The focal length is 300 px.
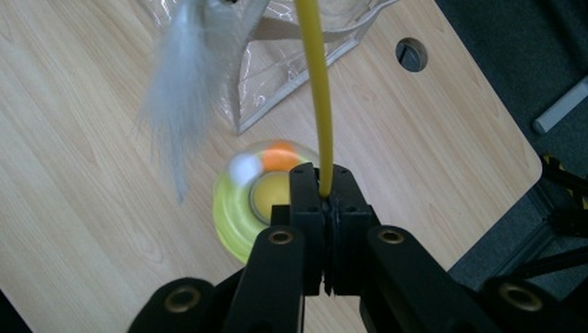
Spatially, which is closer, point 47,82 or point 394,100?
point 47,82

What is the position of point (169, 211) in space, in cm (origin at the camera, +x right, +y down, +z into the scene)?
(-12.7, 4.7, 31.0)

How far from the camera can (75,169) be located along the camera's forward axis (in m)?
0.294

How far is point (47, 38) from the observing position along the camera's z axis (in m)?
0.303

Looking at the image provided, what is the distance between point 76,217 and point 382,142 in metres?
0.341

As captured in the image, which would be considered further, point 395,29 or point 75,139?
point 395,29

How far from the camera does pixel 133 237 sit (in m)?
0.299

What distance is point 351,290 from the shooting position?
0.263 ft

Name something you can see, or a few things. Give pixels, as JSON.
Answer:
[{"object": "curved yellow wire", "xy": [316, 90]}]

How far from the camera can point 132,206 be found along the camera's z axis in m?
0.302

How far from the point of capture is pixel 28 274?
10.80 inches

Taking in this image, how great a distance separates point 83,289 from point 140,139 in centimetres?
15.2

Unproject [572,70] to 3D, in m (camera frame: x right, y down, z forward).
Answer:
(1.297, -0.448, 1.397)

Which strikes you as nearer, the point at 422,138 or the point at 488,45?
the point at 422,138

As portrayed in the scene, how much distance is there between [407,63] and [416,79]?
2.6 centimetres

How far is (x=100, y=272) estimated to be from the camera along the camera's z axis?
0.288 meters

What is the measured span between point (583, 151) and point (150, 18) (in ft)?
5.869

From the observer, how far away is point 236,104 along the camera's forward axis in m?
0.335
